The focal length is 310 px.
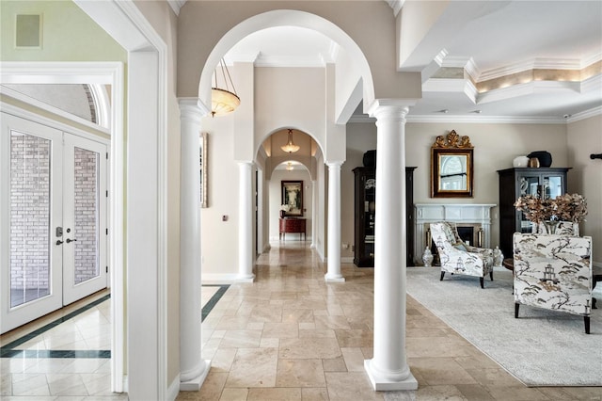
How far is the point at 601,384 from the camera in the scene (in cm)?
231

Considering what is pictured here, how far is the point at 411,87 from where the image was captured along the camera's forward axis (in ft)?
7.66

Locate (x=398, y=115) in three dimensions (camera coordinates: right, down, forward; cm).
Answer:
(74, -64, 237)

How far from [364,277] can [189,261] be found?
3980 mm

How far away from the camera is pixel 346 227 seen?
22.8ft

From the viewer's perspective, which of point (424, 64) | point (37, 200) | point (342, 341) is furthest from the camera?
point (37, 200)

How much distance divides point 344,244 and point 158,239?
211 inches

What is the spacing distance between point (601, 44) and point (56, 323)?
7.98 m

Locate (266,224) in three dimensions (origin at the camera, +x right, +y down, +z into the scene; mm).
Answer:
(-1029, 719, 9391)

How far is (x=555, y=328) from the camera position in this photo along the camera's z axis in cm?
329

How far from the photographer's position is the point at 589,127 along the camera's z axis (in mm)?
6289

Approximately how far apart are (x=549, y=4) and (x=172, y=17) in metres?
4.08

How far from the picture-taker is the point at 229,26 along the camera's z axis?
229 cm

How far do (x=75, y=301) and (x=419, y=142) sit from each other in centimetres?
661

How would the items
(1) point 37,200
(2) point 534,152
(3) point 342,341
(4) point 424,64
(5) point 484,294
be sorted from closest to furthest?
1. (4) point 424,64
2. (3) point 342,341
3. (1) point 37,200
4. (5) point 484,294
5. (2) point 534,152

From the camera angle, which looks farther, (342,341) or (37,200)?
(37,200)

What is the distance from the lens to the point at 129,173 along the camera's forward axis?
196 centimetres

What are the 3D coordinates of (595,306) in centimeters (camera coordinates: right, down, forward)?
(372, 134, 396)

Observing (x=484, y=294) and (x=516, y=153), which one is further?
(x=516, y=153)

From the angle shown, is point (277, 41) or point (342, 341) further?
point (277, 41)

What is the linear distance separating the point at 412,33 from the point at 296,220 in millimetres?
9684

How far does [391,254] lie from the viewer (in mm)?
2336

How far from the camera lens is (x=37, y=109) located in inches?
136
